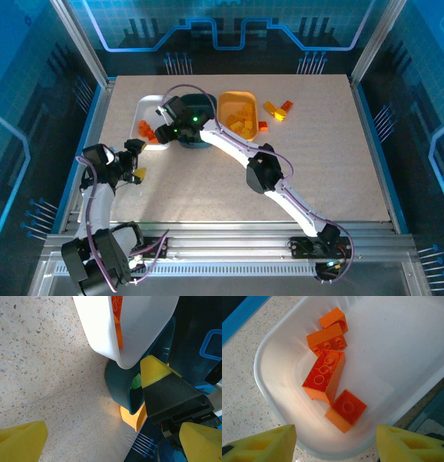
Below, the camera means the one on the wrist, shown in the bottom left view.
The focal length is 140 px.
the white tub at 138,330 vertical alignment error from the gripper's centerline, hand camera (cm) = 3.7 up
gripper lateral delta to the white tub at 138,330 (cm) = 5.0 to the right
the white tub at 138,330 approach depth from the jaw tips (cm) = 21.5
